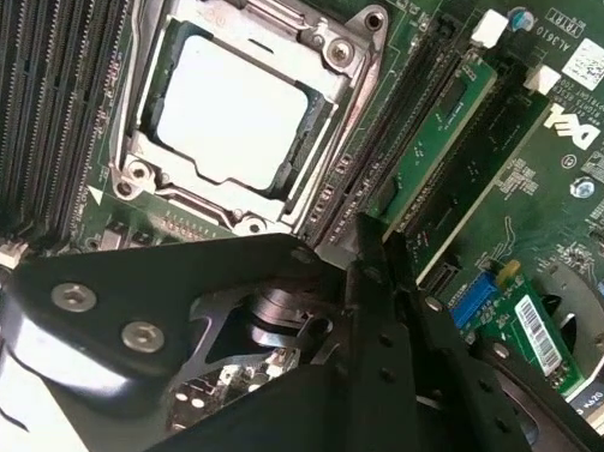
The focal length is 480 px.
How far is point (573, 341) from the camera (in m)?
0.139
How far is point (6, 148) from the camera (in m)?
0.176
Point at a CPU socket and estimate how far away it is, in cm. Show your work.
Position in the image: (249, 94)
Edge pixels: (125, 86), (352, 127)
Size in pixels = √((352 − 125)² + (127 − 86)²) = 231 px
Real size ≈ 7.8 cm
Distance = focal length × real size ÷ size in pixels = 480 × 7.8 ÷ 231 = 16.2 cm
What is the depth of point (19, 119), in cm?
17.0
